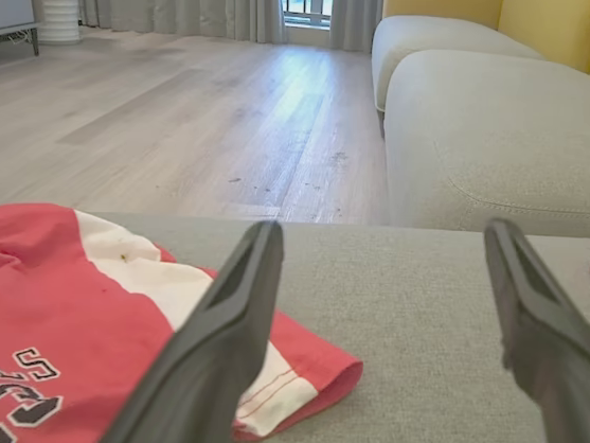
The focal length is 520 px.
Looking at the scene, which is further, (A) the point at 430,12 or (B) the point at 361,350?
(A) the point at 430,12

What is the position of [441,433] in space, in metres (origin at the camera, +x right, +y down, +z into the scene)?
(0.064, 0.094, 0.225)

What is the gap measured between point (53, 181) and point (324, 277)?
1216mm

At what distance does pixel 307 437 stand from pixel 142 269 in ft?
0.457

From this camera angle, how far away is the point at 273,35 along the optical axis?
3.556 metres

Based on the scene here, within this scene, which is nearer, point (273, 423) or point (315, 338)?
point (273, 423)

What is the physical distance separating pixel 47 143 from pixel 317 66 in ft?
5.544

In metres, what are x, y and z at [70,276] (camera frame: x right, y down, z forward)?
(-0.123, 0.030, 0.311)

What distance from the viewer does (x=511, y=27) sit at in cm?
224.4

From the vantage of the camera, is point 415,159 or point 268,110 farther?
point 268,110

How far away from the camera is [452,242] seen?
39.5 centimetres

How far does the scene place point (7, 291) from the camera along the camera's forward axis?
0.284 metres

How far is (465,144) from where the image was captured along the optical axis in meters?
0.699

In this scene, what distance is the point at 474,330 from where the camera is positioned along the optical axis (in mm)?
287

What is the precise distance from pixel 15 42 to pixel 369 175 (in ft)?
8.034

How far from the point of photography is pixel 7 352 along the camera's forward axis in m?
0.246

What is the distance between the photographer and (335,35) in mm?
3515

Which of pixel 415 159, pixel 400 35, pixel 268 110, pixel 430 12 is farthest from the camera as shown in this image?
pixel 430 12

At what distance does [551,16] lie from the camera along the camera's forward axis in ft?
5.733

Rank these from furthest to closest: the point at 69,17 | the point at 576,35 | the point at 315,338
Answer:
the point at 69,17
the point at 576,35
the point at 315,338

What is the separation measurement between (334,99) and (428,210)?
1.715m

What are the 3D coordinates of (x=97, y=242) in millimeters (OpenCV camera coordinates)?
(-123, 13, 354)

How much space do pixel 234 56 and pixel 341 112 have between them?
3.858 feet
